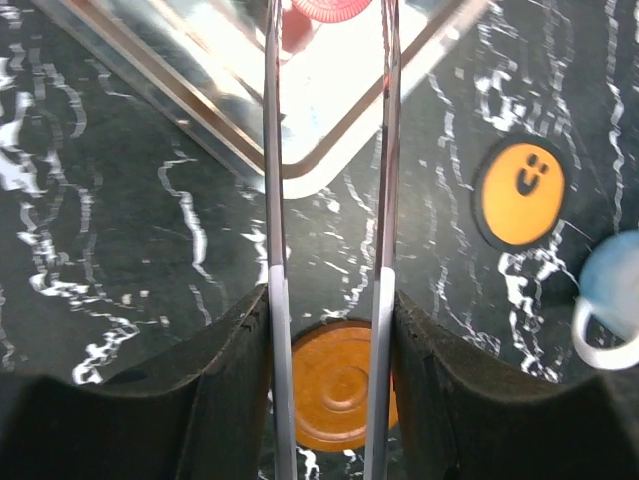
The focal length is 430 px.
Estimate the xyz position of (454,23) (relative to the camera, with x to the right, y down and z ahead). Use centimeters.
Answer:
(8.5, -13.5, 26.6)

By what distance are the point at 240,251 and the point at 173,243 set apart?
0.04 metres

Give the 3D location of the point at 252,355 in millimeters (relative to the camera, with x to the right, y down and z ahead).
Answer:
(-14, 24, 90)

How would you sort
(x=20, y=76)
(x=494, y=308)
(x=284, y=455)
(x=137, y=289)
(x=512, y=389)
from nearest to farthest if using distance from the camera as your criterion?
1. (x=512, y=389)
2. (x=284, y=455)
3. (x=20, y=76)
4. (x=137, y=289)
5. (x=494, y=308)

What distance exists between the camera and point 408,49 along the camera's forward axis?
0.885 ft

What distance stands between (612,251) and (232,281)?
28.9 centimetres

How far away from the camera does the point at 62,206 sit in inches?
10.49

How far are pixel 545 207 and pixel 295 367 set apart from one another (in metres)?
0.23

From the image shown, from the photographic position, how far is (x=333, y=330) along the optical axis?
311mm

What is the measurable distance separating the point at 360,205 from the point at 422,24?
121mm

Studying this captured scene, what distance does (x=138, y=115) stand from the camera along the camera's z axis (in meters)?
0.26

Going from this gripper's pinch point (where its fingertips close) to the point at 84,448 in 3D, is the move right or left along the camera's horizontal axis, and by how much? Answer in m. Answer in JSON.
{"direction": "left", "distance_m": 0.025}

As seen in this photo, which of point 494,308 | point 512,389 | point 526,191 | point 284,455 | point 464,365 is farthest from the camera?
point 494,308

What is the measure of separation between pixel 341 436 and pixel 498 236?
19.8 centimetres

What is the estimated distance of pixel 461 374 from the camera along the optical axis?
0.241ft

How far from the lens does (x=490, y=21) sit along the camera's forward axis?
27.8cm

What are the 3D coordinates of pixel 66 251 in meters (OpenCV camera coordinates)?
(-0.158, 0.007, 0.274)

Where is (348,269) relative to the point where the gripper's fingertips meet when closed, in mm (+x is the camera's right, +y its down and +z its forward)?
(17, 2, 162)

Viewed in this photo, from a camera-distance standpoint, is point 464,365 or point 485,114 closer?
point 464,365

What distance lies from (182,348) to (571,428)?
77 mm

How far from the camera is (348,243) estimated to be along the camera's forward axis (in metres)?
0.30

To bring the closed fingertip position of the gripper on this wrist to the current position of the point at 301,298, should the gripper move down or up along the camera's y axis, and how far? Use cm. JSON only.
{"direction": "down", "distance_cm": 2.3}

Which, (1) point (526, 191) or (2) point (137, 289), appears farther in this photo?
(1) point (526, 191)

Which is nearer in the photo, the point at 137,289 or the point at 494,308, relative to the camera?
the point at 137,289

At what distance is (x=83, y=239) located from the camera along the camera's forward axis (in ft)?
0.90

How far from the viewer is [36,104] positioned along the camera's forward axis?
24.9 centimetres

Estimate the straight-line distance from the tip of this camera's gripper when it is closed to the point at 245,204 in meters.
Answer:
0.15
